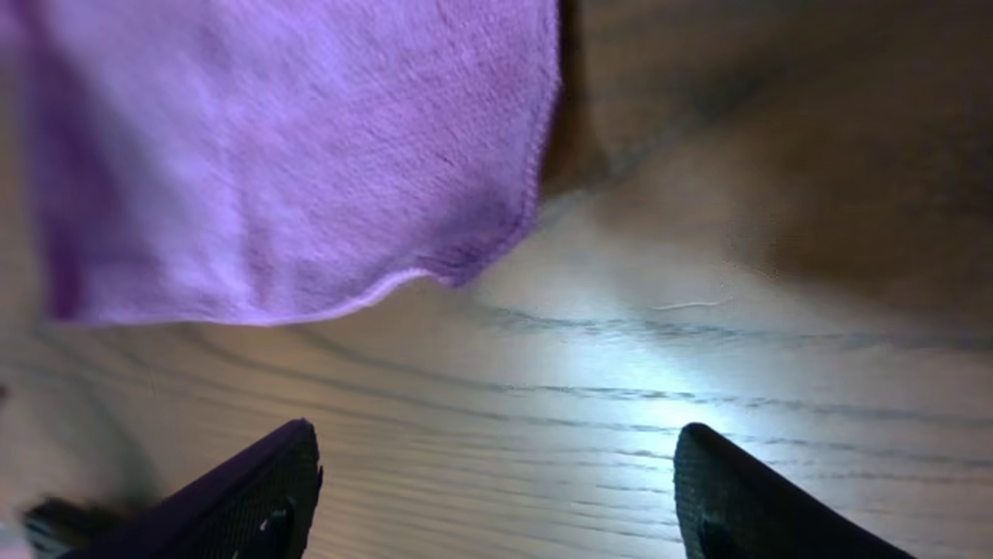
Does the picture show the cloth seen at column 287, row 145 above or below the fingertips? Above.
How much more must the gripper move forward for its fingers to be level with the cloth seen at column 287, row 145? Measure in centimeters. 11.8 cm.
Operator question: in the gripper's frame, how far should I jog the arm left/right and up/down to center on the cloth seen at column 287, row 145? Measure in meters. 0.077 m to the left, 0.038 m up.
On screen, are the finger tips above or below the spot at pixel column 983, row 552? Above.
